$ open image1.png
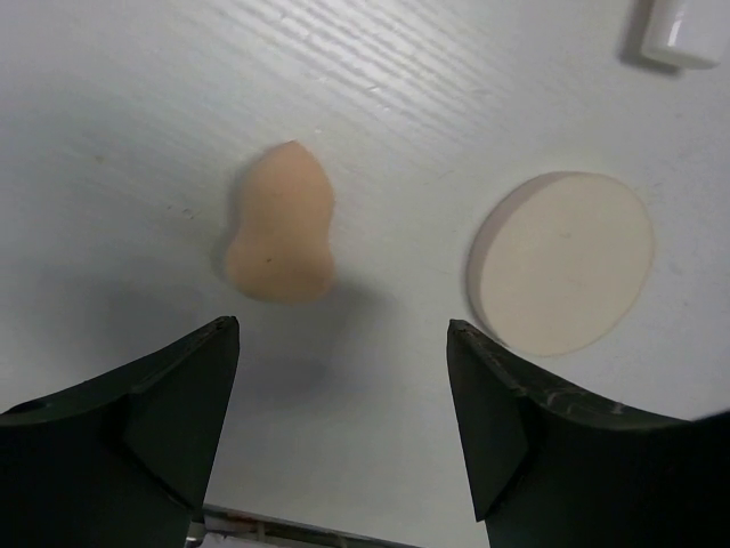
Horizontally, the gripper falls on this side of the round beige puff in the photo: left
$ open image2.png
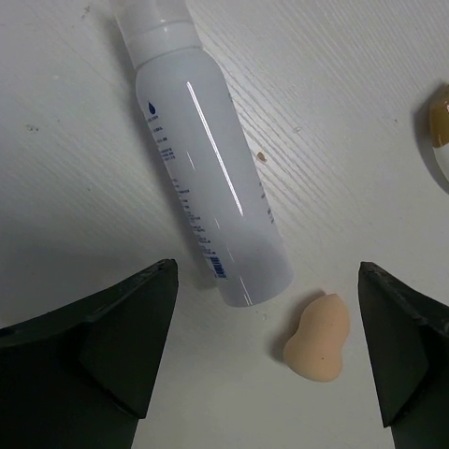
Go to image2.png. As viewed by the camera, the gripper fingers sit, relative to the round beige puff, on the left.
